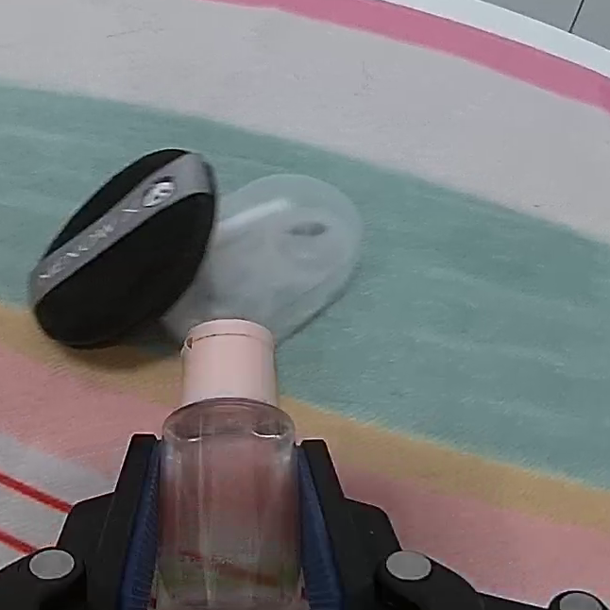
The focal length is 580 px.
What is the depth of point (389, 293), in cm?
15.0
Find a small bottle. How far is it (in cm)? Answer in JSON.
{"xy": [230, 547], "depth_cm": 10.0}
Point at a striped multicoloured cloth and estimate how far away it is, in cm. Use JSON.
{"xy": [577, 364], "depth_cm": 13.9}
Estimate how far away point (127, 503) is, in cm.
9.1
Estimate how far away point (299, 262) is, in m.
0.154
